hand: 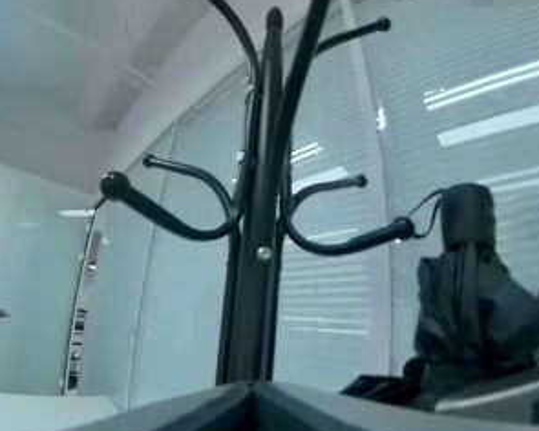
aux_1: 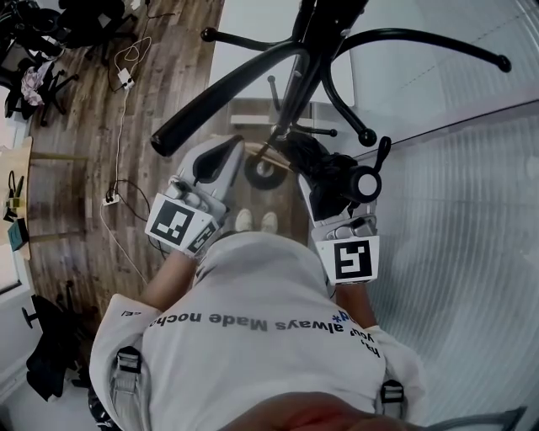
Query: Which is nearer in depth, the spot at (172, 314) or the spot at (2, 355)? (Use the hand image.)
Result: the spot at (172, 314)
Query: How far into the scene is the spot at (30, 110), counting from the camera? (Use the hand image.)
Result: 7.4 ft
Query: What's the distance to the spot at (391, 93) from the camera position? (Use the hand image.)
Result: 2.2 ft
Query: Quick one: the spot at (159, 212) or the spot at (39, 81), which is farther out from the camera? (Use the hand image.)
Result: the spot at (39, 81)
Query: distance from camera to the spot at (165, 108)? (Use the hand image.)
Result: 5.3 ft
